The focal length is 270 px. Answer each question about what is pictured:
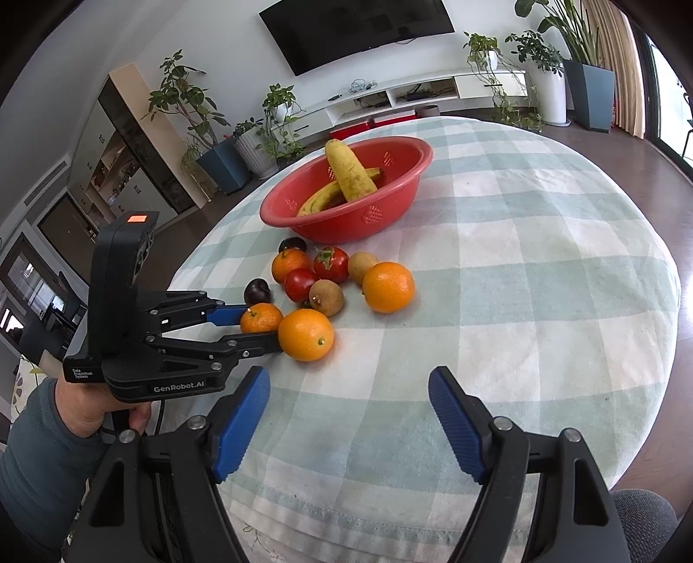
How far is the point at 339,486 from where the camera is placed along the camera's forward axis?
0.12 m

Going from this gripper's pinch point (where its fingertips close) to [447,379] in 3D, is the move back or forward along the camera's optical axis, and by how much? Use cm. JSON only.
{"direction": "back", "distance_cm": 3.1}

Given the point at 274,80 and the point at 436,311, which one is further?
the point at 274,80

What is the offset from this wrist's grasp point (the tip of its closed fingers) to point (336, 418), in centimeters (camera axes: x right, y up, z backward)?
(-0.8, -3.7, -2.5)

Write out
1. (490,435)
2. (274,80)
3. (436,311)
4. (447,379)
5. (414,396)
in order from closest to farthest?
(490,435), (447,379), (414,396), (436,311), (274,80)

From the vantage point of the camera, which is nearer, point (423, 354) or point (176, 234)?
point (423, 354)

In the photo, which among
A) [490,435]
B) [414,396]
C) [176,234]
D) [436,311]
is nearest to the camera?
[490,435]

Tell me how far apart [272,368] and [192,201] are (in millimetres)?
3211

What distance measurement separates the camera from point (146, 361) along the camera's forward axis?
0.410ft

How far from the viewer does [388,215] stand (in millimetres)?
228

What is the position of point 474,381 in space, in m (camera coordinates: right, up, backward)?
(0.072, -0.046, -0.135)

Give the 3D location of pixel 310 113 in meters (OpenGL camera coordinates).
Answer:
(-0.289, 1.444, -1.659)

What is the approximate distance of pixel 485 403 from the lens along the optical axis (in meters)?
0.12

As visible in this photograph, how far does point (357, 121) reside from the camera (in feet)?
5.84

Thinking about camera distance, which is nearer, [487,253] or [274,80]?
[487,253]

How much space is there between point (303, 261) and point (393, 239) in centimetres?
8.6

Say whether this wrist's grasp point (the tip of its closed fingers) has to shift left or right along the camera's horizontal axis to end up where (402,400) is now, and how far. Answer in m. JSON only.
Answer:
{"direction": "right", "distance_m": 0.031}

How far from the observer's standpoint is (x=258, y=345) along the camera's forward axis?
18.7cm

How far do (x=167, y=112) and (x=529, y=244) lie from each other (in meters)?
3.03

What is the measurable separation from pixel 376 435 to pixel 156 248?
358.9 centimetres

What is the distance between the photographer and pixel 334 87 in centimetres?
167.7

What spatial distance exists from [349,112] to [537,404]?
7.840ft

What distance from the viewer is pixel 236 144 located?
1906mm

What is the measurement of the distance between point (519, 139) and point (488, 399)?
15.01 inches

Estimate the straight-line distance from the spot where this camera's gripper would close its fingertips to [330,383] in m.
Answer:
0.05

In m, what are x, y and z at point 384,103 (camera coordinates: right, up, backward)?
(0.293, 1.565, -1.663)

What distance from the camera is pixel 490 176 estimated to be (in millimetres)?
247
